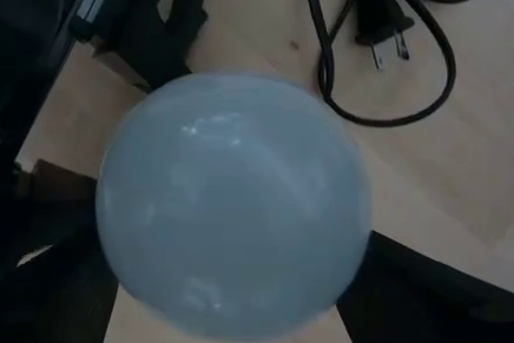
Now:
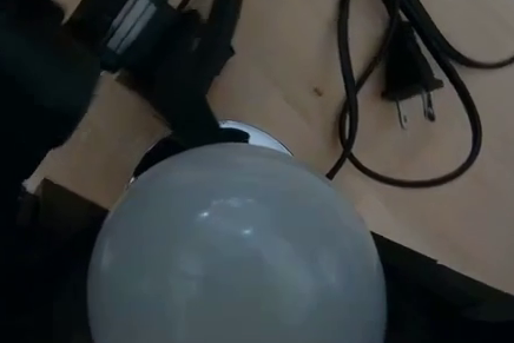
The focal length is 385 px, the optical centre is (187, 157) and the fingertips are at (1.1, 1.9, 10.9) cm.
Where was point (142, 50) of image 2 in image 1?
[111, 13]
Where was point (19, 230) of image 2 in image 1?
[15, 200]
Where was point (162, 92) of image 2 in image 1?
[137, 52]
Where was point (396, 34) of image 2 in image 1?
out of view
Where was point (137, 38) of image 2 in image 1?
[104, 2]
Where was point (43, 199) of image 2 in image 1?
[38, 178]
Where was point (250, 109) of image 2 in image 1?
[230, 68]
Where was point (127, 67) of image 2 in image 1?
[101, 34]
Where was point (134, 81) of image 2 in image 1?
[110, 45]
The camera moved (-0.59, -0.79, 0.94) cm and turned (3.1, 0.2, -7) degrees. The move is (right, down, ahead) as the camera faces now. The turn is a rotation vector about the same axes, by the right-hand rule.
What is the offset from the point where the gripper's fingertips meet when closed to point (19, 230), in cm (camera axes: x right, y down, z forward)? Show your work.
In image 1: (15, 200)
Lens distortion: small
With the camera's turn undone = (15, 200) rotated by (-3.1, -0.2, 7) degrees = (7, 200)
Disparity in y = 200 − 230 = -30 px
Pixels from centre = 200 − 157 = 43 px
Depth = (focal length × move down − pixels from centre × move ahead) ÷ disparity = (385 × (-0.79) − 43 × 0.94) ÷ (-30) = (-304.15 − 40.42) ÷ (-30) = -344.57 ÷ (-30) = 11.5 cm
Right of the camera = (x − centre x) × depth ÷ focal length = (19 − 187) × 11.5 ÷ 385 = -5.0 cm
Down from the camera = (y − centre y) × depth ÷ focal length = (230 − 157) × 11.5 ÷ 385 = 2.2 cm
Offset = (right, down, depth) − fingertips = (-5.0, 2.2, 11.5) − (1.1, 1.9, 10.9) = (-6.1, 0.3, 0.6) cm
Between the fingers? no
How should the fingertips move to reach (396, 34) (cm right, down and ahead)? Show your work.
In image 1: out of view, so can't triangulate
Depth ≈ 20.7 cm
Right of the camera ≈ 11.4 cm
Down from the camera ≈ -6.7 cm
Offset = (right, down, depth) − fingertips = (11.4, -6.7, 20.7) − (1.1, 1.9, 10.9) = (10.3, -8.6, 9.8) cm
Between the fingers? no
